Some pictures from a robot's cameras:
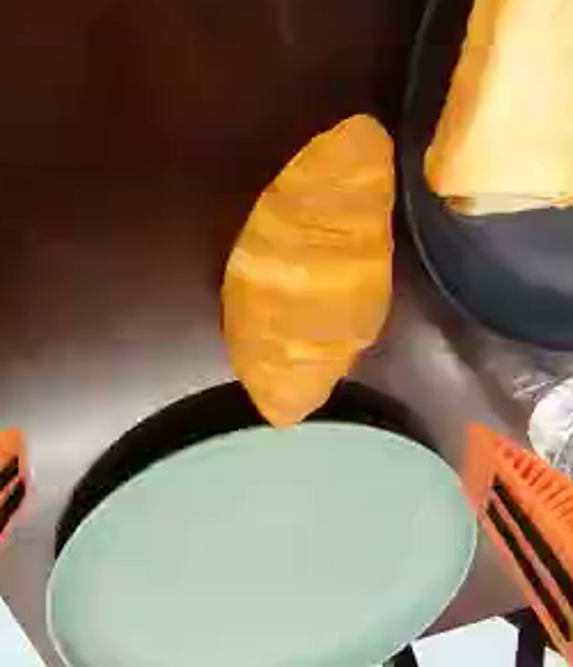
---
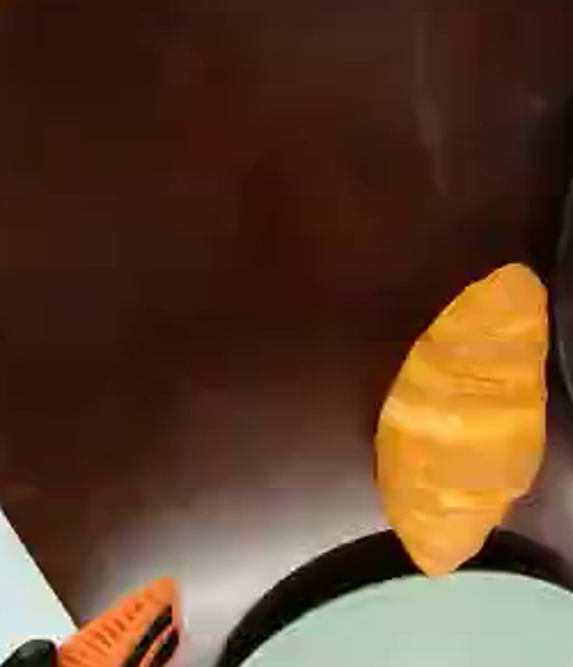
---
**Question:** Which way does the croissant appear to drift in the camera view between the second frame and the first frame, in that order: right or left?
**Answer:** left

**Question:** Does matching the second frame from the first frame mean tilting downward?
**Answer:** no

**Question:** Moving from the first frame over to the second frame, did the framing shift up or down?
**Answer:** up

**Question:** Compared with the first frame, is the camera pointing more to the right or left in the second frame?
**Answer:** left

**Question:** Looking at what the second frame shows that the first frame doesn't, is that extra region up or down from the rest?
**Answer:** up

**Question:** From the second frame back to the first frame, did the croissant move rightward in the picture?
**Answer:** no

